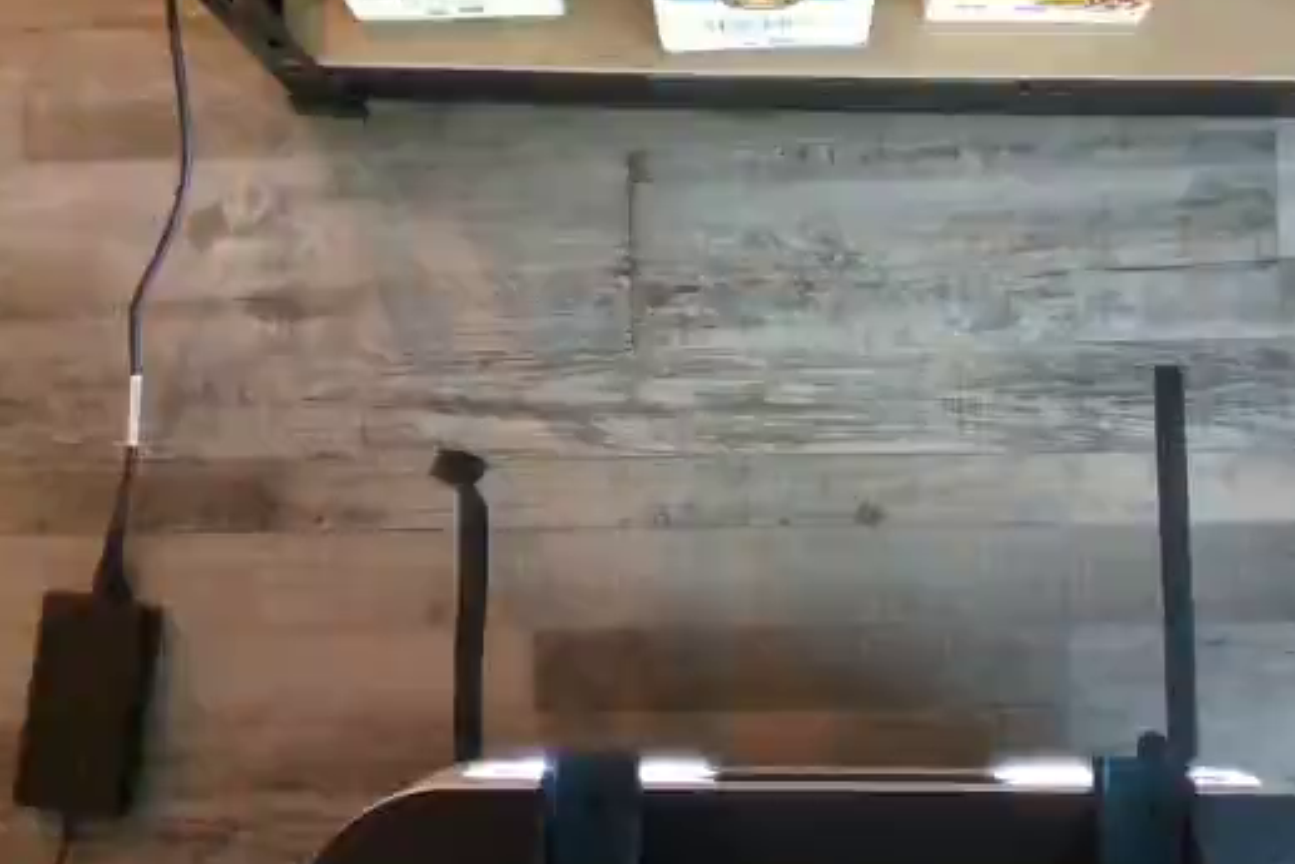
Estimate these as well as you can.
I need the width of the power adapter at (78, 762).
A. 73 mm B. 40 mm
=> A.
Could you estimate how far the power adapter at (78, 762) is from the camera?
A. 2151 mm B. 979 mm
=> B.
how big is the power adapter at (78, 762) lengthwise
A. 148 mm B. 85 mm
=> A.
